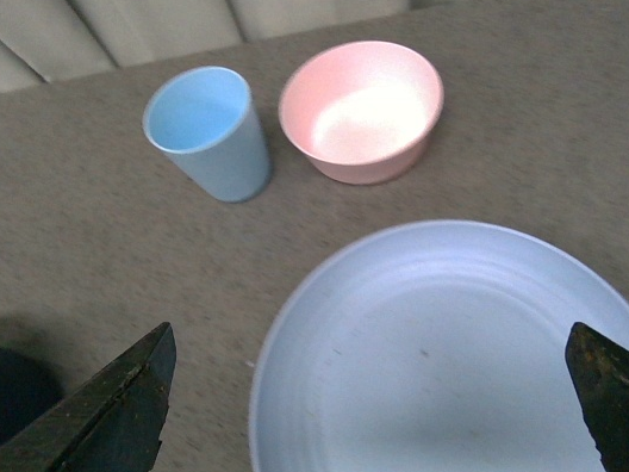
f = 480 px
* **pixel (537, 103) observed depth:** 36 cm.
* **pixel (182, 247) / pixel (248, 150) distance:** 10 cm.
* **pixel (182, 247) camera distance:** 37 cm.
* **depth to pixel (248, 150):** 33 cm.
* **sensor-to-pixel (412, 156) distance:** 33 cm.
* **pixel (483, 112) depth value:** 37 cm.
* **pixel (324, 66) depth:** 37 cm.
